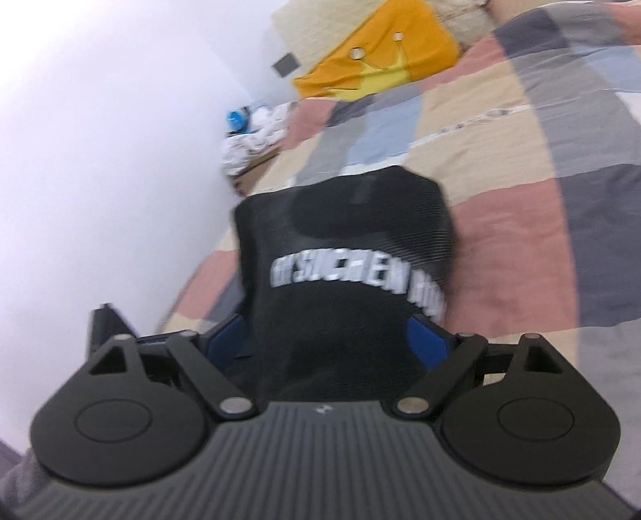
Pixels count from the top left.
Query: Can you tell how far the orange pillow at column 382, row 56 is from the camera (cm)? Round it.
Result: 82 centimeters.
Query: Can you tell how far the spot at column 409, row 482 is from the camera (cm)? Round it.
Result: 4 centimeters.
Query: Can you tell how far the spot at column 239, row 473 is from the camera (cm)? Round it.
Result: 4 centimeters.
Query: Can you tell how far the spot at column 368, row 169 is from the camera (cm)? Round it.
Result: 55 centimeters.
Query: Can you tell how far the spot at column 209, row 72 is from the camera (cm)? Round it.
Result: 134 centimeters.
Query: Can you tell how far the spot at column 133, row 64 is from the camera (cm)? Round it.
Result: 105 centimeters.
